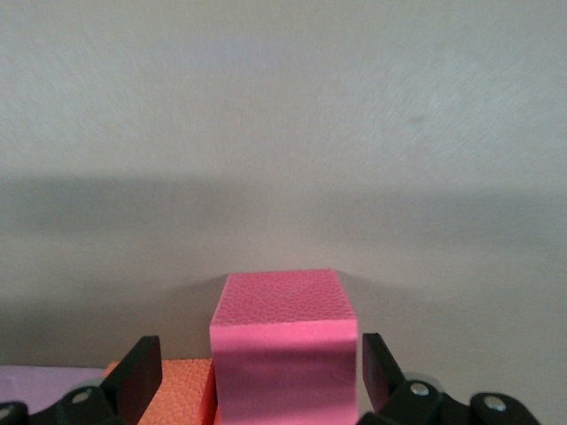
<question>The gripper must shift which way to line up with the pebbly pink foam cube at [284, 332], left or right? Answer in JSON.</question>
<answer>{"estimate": "right"}</answer>
